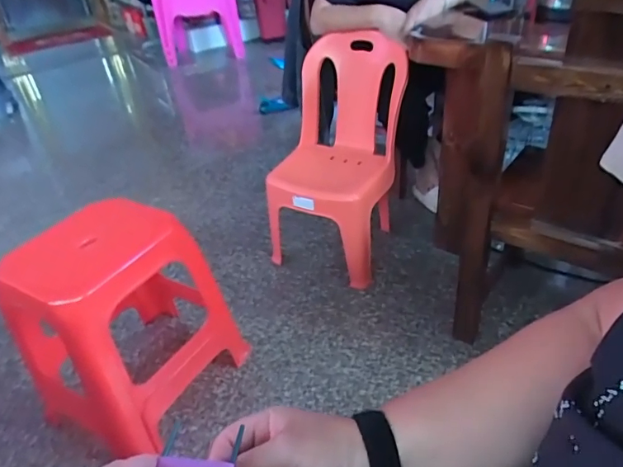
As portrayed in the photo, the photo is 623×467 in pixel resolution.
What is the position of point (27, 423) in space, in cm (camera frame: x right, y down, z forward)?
(-67.4, 45.3, 115.8)

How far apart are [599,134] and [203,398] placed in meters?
1.04

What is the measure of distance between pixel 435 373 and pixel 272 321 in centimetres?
47.1

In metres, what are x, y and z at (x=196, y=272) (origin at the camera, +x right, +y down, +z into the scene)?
(-0.253, 0.087, 1.064)

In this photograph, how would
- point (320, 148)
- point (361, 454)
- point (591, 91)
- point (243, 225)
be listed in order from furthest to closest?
point (243, 225)
point (320, 148)
point (591, 91)
point (361, 454)

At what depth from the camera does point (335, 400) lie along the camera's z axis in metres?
1.15

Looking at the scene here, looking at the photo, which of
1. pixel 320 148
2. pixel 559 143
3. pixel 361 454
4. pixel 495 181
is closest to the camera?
pixel 361 454

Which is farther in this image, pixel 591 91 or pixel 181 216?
pixel 181 216

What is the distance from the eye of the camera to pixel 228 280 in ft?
5.03

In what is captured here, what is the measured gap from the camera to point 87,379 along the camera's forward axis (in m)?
0.97

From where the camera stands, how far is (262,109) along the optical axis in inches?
98.03

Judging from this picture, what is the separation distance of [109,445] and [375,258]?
2.952 feet

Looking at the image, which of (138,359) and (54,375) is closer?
(54,375)

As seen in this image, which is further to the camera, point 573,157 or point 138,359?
point 138,359

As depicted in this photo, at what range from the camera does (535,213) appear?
99.5cm

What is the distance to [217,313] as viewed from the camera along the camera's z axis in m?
1.15

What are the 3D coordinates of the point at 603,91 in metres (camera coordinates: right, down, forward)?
(0.469, -0.227, 0.747)

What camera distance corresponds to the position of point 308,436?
31.8cm

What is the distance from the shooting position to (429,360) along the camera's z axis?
1.22 meters

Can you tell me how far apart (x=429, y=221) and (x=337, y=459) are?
56.52 inches

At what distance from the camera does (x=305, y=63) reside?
1514 mm

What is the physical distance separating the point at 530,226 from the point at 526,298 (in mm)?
459

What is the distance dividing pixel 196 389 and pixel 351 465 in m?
0.98
